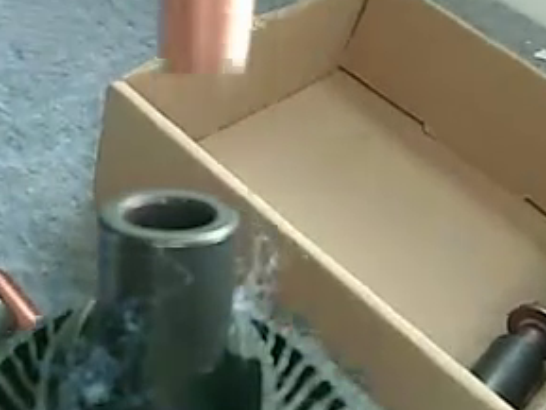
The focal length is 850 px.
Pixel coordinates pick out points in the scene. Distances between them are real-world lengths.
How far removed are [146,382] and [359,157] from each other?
253 mm

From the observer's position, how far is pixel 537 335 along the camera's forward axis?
0.939 ft

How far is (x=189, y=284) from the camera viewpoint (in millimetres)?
102

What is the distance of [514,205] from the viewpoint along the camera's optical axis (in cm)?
35.5

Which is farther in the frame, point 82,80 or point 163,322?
point 82,80

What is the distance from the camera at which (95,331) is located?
4.25 inches

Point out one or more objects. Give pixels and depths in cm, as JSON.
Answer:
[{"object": "brown cardboard box", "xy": [490, 108], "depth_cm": 34.8}, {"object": "dark cylindrical sleeve", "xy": [170, 288], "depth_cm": 10.2}]

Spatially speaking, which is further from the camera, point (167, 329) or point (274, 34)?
point (274, 34)

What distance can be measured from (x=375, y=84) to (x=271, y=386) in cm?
28.5

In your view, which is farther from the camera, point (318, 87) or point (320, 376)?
point (318, 87)

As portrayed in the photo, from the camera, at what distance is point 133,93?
259 mm

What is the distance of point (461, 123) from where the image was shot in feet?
1.178

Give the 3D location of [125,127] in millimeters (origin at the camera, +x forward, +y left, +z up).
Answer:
(262, 46, 24)

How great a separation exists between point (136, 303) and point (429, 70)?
276mm

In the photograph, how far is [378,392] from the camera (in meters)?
0.238

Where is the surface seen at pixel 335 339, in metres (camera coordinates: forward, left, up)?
(0.240, -0.017, -0.037)

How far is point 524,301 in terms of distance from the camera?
0.317 m
